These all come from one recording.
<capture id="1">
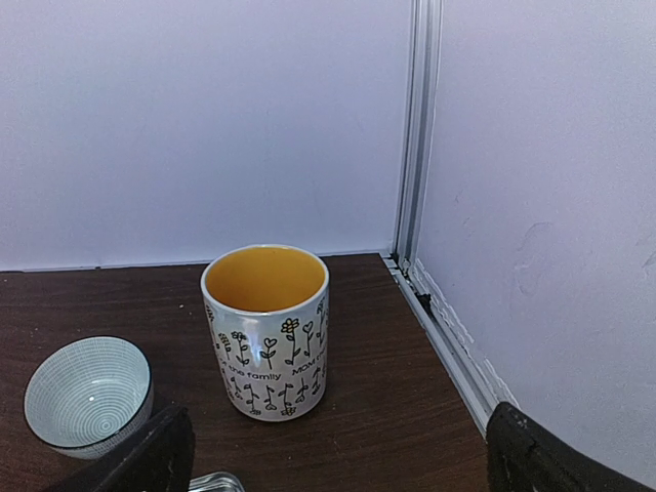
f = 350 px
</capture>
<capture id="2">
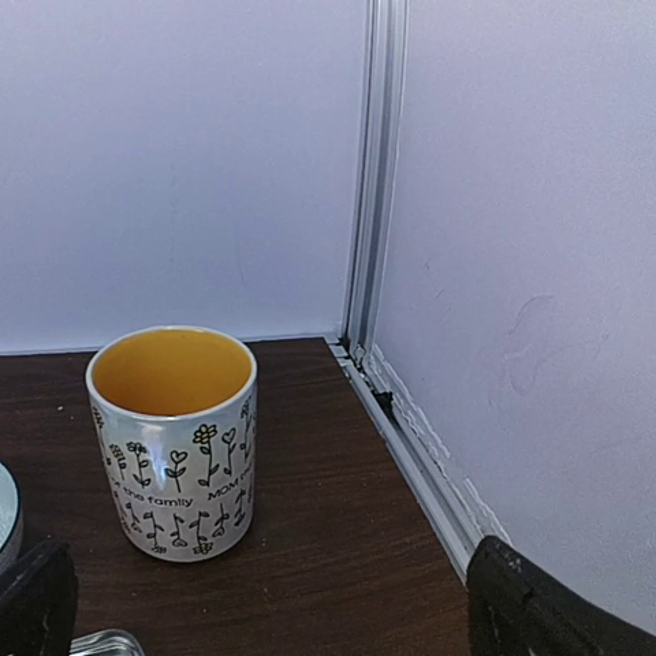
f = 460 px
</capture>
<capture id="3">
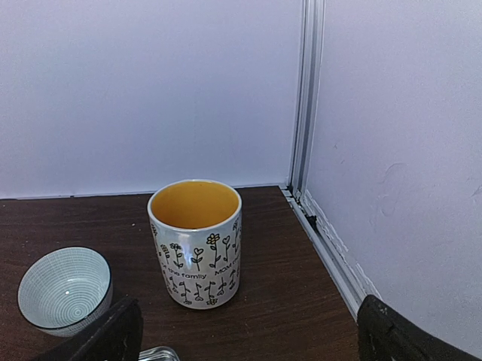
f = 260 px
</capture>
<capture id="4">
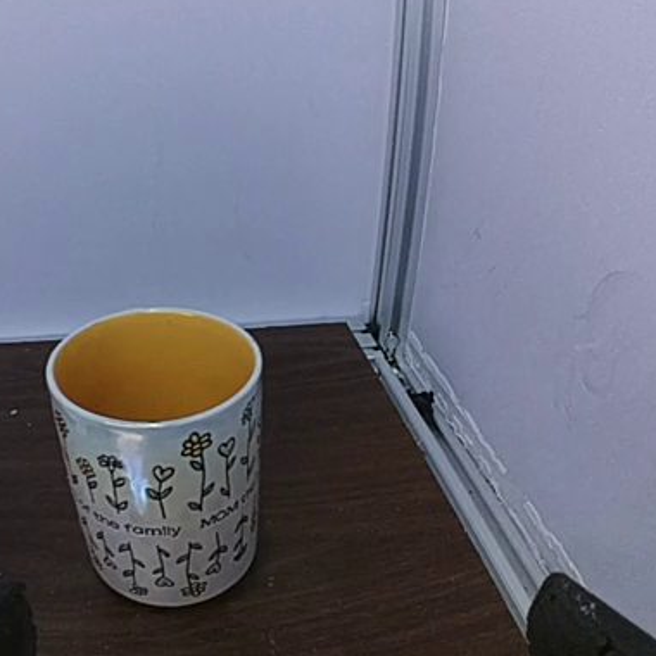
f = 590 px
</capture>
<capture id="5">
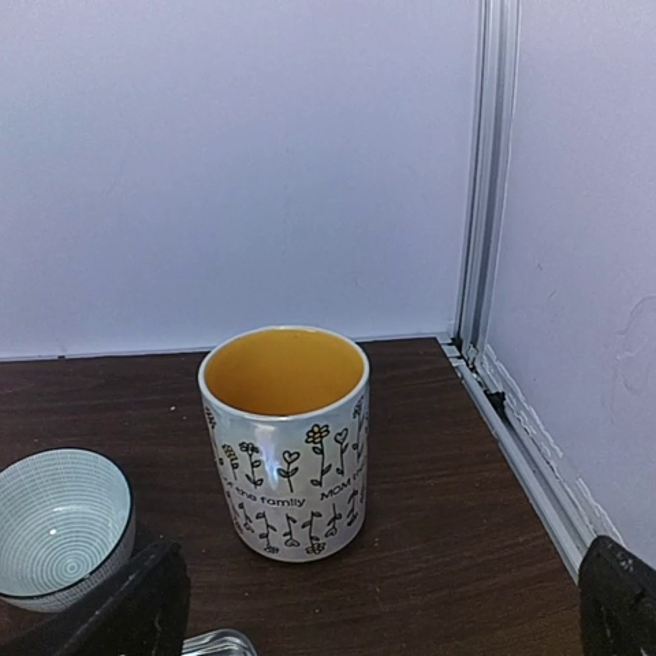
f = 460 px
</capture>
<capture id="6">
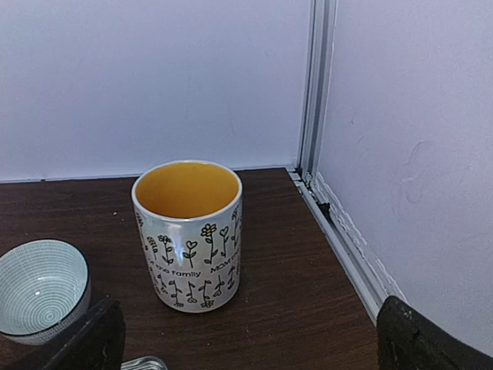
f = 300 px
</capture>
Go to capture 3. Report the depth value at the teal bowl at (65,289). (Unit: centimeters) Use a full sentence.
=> Along the camera's viewing axis, the teal bowl at (65,289) is 22.6 cm out.
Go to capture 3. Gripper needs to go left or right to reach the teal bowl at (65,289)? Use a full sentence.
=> Measured against the claw, the teal bowl at (65,289) lies left.
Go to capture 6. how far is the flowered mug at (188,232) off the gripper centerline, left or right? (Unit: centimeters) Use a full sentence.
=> The TCP must translate sideways to align with the flowered mug at (188,232), by 4.1 cm to the left.
